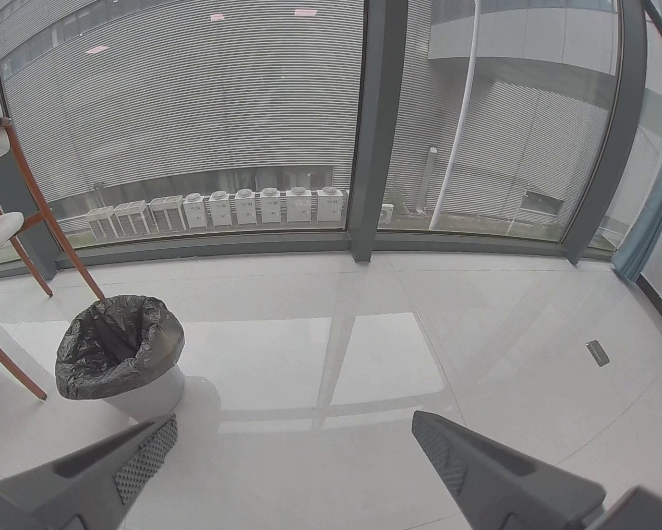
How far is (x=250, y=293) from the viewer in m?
0.805

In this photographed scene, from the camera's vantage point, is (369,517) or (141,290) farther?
(141,290)

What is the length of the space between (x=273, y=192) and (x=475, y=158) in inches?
34.31

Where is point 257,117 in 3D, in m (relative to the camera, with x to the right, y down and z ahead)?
(-0.238, -0.515, 0.781)

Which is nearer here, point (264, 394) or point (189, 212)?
point (264, 394)

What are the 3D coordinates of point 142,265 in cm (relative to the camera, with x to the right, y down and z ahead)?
(-78.3, -1.9, 86.5)

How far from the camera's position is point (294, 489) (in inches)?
14.87

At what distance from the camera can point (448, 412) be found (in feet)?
1.805

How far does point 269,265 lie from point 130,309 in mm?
555

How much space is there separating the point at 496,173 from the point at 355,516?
135.1cm

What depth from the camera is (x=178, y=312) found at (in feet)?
2.300

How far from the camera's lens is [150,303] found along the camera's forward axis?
42.4cm

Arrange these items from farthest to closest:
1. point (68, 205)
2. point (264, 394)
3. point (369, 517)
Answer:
point (68, 205), point (264, 394), point (369, 517)

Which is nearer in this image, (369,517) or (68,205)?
(369,517)

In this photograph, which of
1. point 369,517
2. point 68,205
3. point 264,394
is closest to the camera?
point 369,517

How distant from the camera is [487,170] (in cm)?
103.3

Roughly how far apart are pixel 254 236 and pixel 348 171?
45.2 centimetres

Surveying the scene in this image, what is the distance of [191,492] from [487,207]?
151.8 cm

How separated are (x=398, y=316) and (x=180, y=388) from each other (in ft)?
2.221

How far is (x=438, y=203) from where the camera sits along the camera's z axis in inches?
42.99

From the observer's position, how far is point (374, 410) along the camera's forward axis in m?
0.542

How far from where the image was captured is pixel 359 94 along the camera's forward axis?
2.566ft

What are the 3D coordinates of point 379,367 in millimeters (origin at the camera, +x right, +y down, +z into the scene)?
(136, 273, 640)
